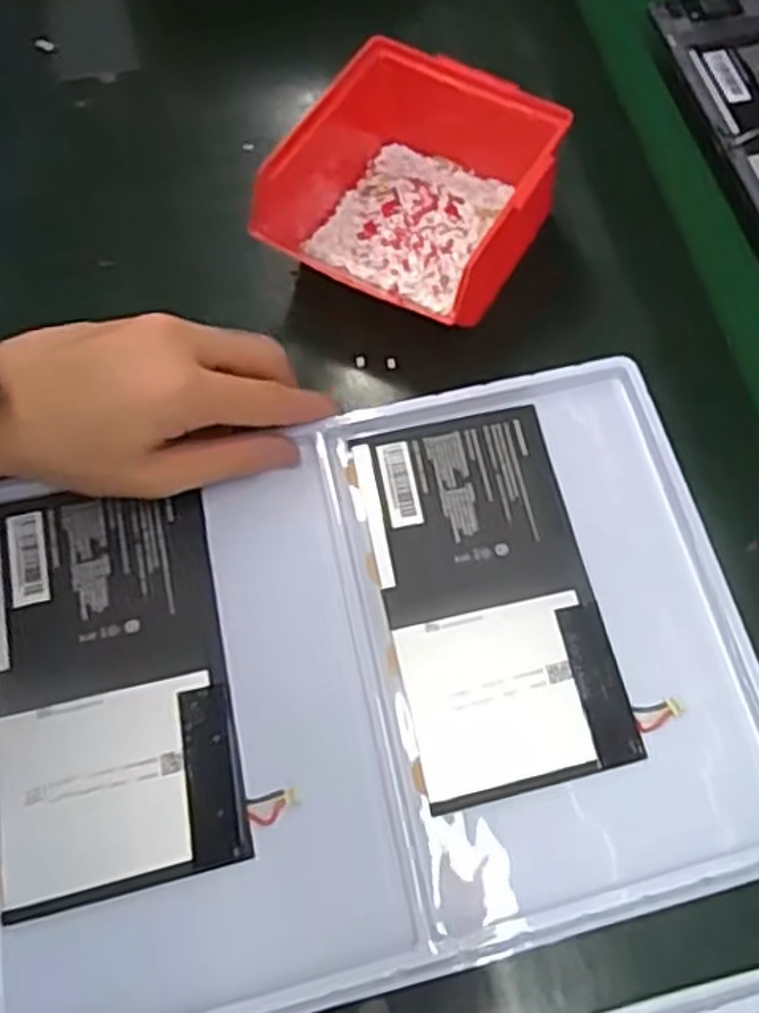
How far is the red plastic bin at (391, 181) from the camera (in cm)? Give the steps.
Edge pixels: (289, 131), (535, 241)
Physical span ≈ 14.2 cm
Span in pixels = √((535 - 289)² + (241 - 131)²) = 269 px
Focal length ≈ 890 px
Distance = focal length · physical span / span in pixels = 890 · 14.2 / 269 = 47.0 cm
